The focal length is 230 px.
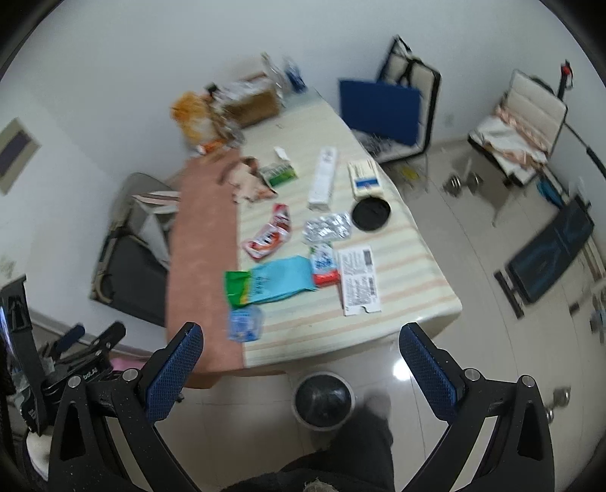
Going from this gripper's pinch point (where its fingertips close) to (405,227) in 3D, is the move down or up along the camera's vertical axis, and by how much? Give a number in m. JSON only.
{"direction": "up", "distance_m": 0.103}

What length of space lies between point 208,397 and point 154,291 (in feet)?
2.299

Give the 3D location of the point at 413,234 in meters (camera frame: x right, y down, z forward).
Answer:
(0.244, -0.049, 0.466)

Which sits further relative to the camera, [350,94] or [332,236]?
[350,94]

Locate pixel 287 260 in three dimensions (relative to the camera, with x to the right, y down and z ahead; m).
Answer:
(-0.029, 0.007, 0.492)

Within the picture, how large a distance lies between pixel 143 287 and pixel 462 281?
1.738m

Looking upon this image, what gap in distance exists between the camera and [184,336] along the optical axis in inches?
3.47

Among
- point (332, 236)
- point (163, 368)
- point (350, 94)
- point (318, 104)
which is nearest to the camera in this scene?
point (163, 368)

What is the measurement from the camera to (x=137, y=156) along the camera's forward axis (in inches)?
40.81

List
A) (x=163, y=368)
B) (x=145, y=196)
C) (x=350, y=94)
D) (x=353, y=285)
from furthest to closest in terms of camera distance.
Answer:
(x=145, y=196) → (x=350, y=94) → (x=353, y=285) → (x=163, y=368)

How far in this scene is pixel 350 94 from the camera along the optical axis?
947mm

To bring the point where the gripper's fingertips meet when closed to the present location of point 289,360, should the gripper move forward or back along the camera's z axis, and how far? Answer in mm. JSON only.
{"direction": "forward", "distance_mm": 301}

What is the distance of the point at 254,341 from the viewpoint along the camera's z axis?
465 millimetres

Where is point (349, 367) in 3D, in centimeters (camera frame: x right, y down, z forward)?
(22.8, 52.4, 100.9)

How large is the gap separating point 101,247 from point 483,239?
219.3cm

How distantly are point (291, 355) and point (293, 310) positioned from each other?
0.305 ft

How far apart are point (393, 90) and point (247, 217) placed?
2.797ft

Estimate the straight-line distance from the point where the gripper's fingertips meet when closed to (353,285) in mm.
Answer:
340

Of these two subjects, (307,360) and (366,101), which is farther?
(366,101)

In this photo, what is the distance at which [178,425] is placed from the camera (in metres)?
1.057

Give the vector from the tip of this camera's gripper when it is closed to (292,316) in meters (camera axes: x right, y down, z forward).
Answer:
(-0.019, 0.085, 0.338)

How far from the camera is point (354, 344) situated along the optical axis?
0.407 m

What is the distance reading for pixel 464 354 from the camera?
0.847 m

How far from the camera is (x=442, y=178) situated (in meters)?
1.312

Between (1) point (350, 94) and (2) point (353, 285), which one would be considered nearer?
(2) point (353, 285)

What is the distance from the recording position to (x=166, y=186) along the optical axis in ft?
4.098

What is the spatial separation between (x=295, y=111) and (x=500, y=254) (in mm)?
1329
